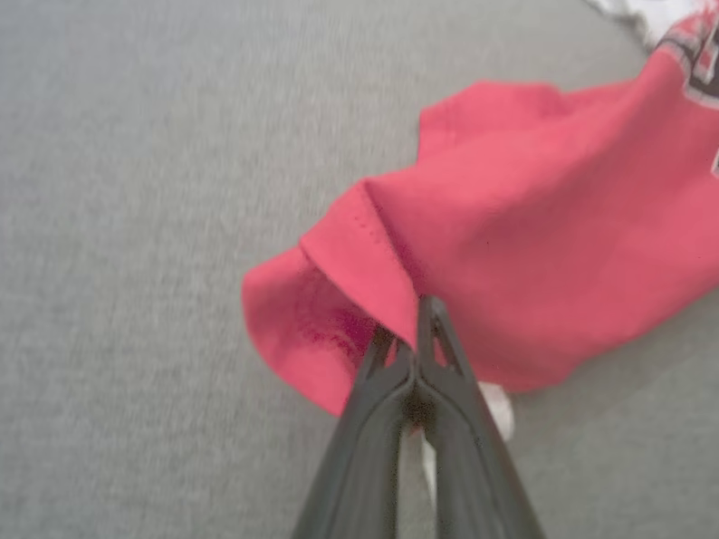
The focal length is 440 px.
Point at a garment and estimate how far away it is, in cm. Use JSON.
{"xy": [583, 203], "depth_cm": 16.2}
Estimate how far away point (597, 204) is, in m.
0.17
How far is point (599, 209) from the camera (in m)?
0.17
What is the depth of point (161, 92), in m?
0.19
